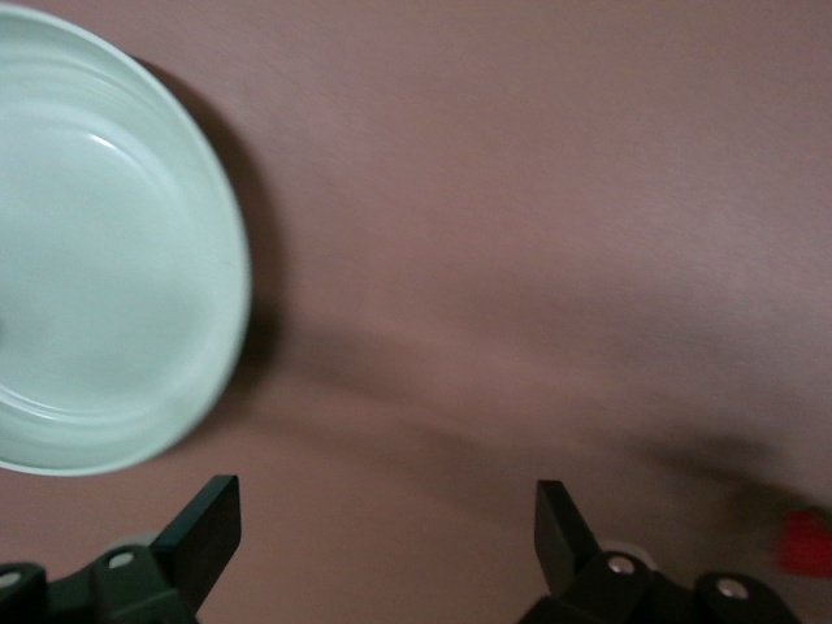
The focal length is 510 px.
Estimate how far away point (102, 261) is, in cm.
23.4
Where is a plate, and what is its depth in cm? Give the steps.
Pixel: (105, 260)
Edges: (126, 55), (126, 467)
Span in pixels = 467 − 55 = 412 px
Actual span ≈ 17.4 cm
Depth = focal length × actual span / span in pixels = 510 × 17.4 / 412 = 21.5 cm
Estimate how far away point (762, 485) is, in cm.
24.3
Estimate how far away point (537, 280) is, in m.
0.23
